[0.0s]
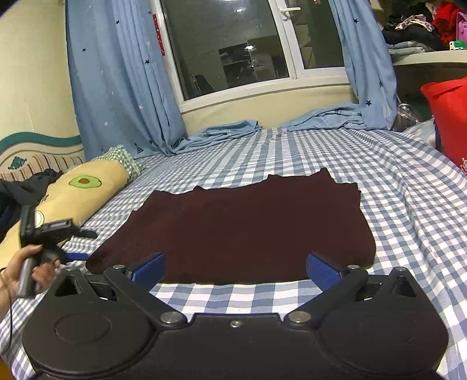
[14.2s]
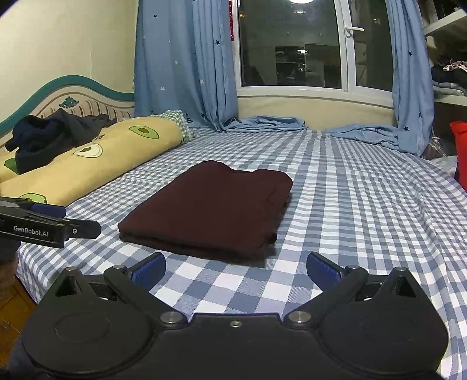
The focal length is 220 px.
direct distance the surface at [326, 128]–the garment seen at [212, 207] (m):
1.224
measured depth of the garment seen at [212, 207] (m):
0.386
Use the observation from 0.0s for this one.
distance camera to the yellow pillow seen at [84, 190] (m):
0.694
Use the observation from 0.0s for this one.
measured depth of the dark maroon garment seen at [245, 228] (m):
0.406
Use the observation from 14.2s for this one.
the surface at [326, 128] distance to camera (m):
1.308
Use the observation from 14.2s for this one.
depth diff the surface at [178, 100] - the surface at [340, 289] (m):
1.487
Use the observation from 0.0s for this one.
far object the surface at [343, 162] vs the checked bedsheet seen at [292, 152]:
checked bedsheet seen at [292, 152]
